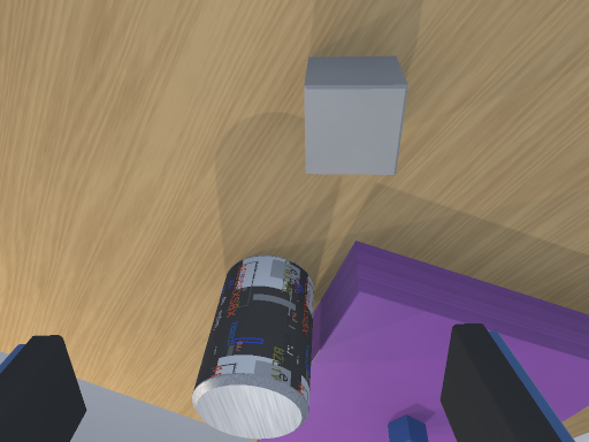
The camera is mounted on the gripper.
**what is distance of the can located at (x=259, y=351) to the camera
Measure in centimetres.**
24.7cm

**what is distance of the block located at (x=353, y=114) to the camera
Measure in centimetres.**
19.5cm

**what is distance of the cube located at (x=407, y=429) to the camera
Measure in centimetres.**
34.3cm

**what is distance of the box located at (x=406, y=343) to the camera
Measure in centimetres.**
29.4cm

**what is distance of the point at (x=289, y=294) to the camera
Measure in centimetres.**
29.1cm

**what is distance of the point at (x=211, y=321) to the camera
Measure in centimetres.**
37.7cm

